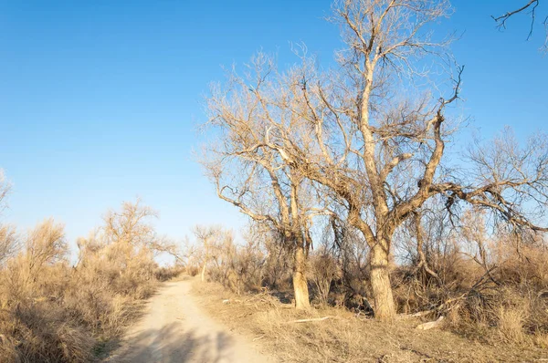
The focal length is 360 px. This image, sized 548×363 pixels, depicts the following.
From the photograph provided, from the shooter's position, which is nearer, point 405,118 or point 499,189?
point 499,189

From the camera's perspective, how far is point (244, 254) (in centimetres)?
2148

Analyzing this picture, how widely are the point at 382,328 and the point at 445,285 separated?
2830mm

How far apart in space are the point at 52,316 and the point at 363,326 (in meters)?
7.11

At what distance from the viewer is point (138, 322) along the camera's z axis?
484 inches

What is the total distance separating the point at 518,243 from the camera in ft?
30.0

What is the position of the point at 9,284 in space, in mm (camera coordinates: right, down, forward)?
(-6544, 2543, 8914)

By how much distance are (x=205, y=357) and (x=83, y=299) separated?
5.12m

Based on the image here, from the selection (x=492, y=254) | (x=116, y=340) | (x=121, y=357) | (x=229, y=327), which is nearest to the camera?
(x=121, y=357)

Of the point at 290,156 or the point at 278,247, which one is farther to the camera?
the point at 278,247

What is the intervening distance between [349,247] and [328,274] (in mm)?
1937

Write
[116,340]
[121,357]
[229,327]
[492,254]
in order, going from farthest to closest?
[492,254]
[229,327]
[116,340]
[121,357]

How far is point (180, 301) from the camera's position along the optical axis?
19484 millimetres

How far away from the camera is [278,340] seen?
27.7 feet

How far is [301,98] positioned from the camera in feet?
41.1

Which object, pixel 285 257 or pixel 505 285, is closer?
pixel 505 285

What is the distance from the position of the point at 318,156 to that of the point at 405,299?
5.28 m

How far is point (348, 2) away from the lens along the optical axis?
1090 centimetres

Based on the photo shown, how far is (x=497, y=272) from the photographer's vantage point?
12.2 metres

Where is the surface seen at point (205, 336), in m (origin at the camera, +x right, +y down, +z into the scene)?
(-1.87, 4.25, 9.88)

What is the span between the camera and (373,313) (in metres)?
11.0

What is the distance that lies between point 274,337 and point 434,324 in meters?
3.94

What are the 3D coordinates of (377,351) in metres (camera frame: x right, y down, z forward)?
(1.96, 3.21, 6.79)
